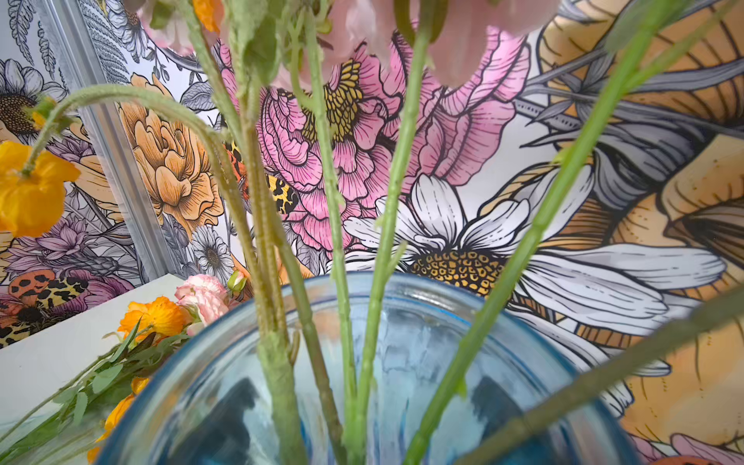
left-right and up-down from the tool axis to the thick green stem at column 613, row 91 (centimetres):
right 15.2 / up 9.5
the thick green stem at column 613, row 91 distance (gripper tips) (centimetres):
21.4
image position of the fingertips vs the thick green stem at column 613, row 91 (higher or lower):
lower
